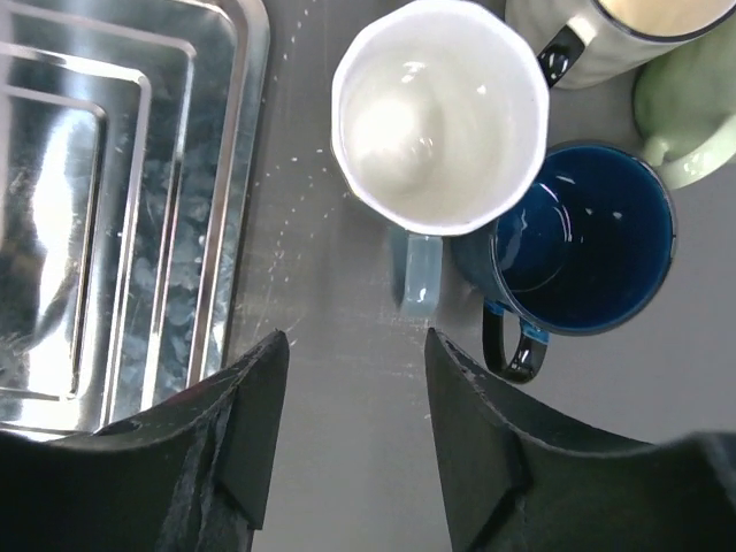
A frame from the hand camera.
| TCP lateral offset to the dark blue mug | Right by 131 millimetres. |
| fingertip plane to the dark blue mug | 104 millimetres. |
